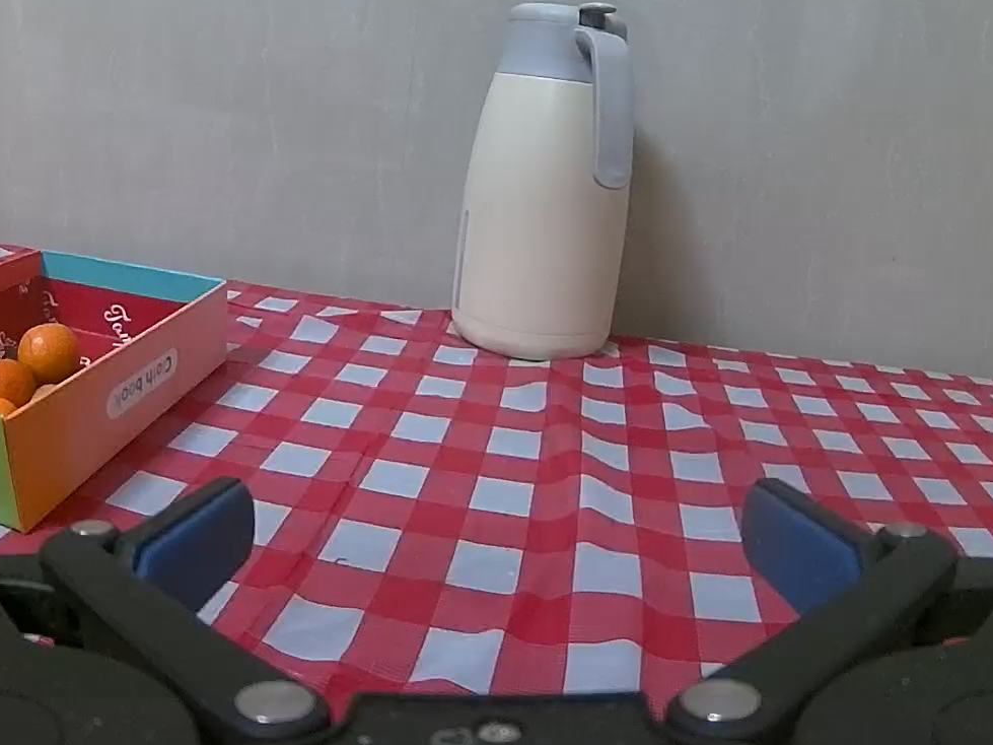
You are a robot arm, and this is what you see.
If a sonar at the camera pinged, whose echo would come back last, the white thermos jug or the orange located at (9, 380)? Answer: the white thermos jug
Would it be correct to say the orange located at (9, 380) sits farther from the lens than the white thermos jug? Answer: no
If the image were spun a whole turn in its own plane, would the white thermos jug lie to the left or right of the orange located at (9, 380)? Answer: right
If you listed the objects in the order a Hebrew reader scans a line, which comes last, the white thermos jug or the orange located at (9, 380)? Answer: the orange
